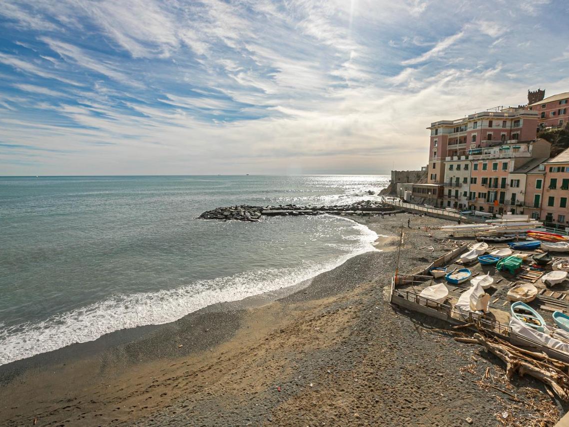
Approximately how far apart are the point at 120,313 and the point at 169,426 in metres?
12.9

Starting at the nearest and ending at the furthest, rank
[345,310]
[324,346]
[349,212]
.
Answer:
[324,346], [345,310], [349,212]

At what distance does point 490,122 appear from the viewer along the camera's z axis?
52.4m

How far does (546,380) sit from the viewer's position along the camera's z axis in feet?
38.6

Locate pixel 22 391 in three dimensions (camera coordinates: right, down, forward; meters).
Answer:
(-12.93, 8.77, 14.05)

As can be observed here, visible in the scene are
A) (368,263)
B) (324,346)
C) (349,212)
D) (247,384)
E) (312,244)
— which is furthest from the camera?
(349,212)

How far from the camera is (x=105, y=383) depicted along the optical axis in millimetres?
14433

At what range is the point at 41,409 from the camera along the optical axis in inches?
507

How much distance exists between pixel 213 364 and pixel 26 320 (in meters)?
15.5

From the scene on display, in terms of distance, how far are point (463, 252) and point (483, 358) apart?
19934 millimetres

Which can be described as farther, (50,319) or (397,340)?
(50,319)

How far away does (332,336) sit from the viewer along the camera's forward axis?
16.6m

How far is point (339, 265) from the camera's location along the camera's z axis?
31.3m

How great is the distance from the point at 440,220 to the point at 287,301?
3857 cm

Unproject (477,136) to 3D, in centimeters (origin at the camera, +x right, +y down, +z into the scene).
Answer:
(3664, -1447, 5313)

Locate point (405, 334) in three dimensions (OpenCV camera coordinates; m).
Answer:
(6.85, 6.90, 15.95)

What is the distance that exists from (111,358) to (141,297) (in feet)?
25.8

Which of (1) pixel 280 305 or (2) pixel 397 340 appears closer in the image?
(2) pixel 397 340

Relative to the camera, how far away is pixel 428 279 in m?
23.7

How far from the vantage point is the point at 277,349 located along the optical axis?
16.1 metres

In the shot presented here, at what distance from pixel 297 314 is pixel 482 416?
1207 centimetres

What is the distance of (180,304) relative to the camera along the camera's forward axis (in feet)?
74.5

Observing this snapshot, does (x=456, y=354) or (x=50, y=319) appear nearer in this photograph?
(x=456, y=354)
